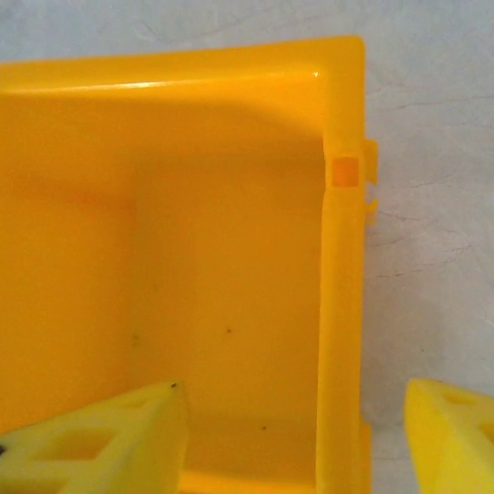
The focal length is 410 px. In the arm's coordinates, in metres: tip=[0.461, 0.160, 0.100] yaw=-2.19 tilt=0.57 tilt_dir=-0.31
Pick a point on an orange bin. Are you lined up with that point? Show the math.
Orange bin: pixel (168, 210)
Where the gripper would land: (331, 345)
Offset right in the picture ≈ -0.074 m
Offset up in the picture ≈ 0.060 m
Picture right, in the arm's axes = (cos(yaw), sin(yaw)) = (cos(-2.19), sin(-2.19)) = (-0.580, -0.814)
Picture up, in the arm's axes = (-sin(yaw), cos(yaw)) = (0.814, -0.580)
Move = offset right × picture right + offset up × picture up = -0.074 × (-0.580, -0.814) + 0.060 × (0.814, -0.580) = (0.092, 0.025) m
Goal = tip + move = (0.461, 0.160) + (0.092, 0.025) = (0.553, 0.185) m
Distance to move = √(0.092² + 0.025²) = 0.095 m
Lined up (within 0.02 m)? 0.095 ≥ 0.02, so no
